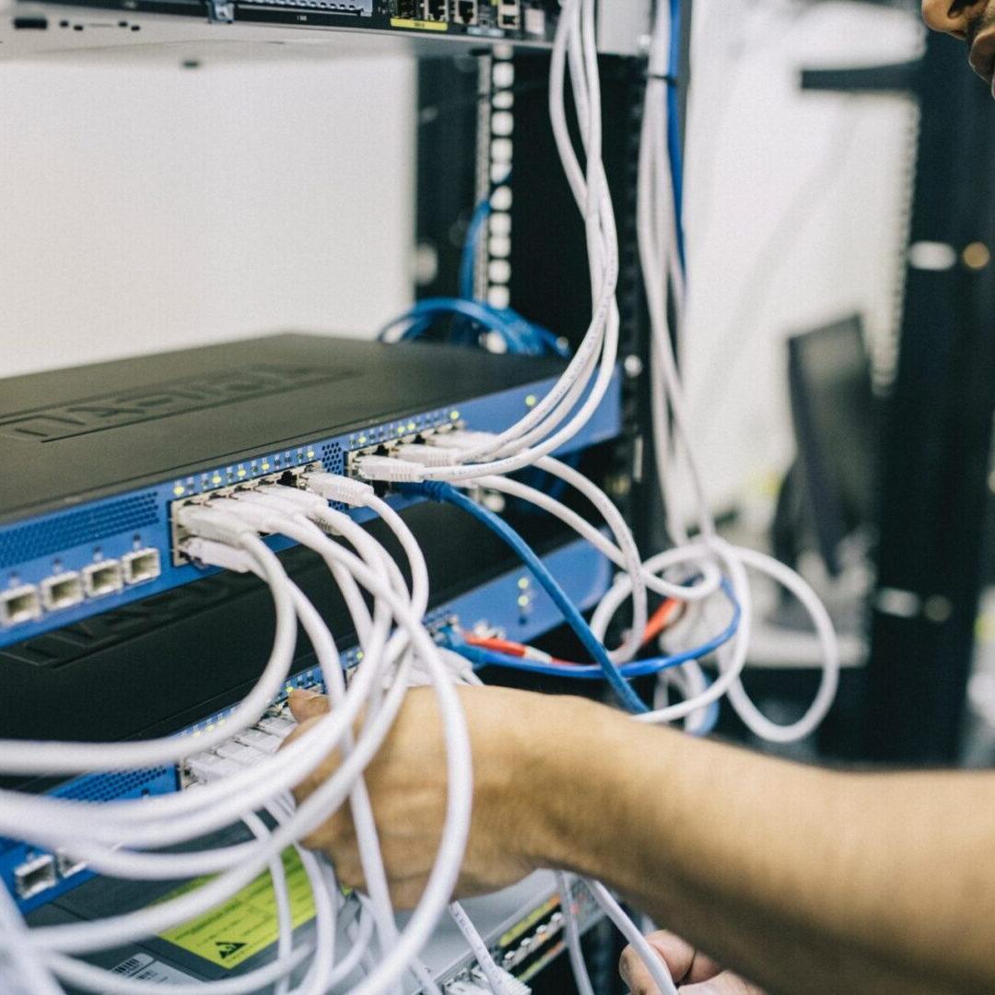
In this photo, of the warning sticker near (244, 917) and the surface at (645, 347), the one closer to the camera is the warning sticker near (244, 917).
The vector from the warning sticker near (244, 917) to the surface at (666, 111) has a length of 50.0 centimetres.
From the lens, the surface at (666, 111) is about 97.9 centimetres away.
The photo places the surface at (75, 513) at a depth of 69.6 centimetres.
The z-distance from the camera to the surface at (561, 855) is 71.8 centimetres.
